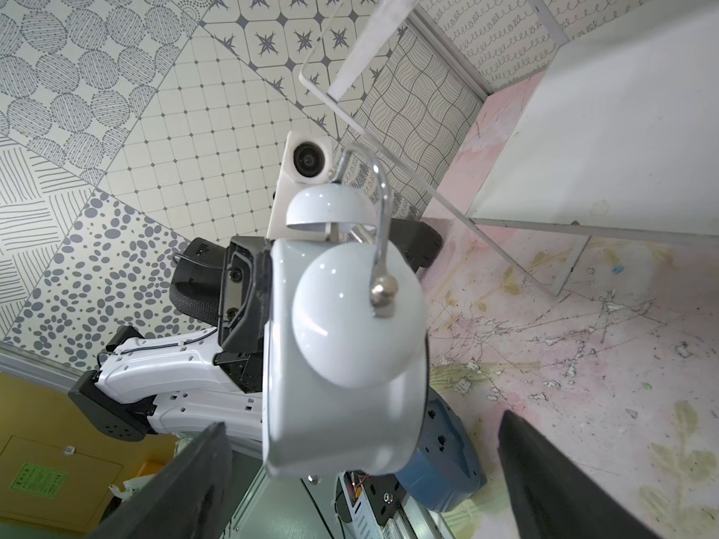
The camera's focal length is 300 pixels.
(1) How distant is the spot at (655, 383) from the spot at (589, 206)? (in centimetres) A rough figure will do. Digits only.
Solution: 17
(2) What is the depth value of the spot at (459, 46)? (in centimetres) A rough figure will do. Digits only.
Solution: 71
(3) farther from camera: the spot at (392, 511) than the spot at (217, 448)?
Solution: yes
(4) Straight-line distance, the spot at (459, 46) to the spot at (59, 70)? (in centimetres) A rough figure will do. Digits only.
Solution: 80
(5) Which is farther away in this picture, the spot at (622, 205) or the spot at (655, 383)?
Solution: spot at (655, 383)
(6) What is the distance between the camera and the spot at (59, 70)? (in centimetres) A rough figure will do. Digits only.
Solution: 52
